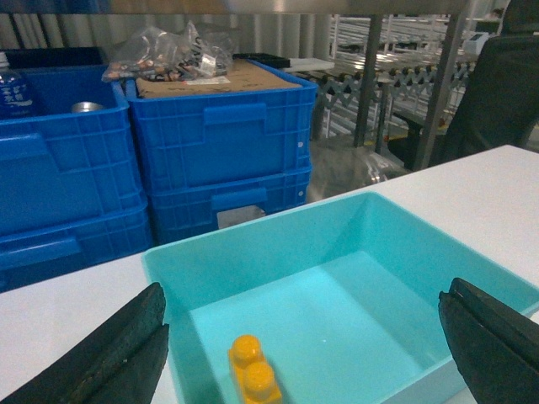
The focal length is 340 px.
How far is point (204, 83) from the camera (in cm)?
68.8
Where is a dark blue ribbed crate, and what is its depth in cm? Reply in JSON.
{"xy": [180, 214], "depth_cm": 61.2}
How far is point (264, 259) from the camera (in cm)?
43.8
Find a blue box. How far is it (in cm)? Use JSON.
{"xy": [199, 140], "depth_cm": 56.4}
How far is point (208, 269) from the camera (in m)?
0.404
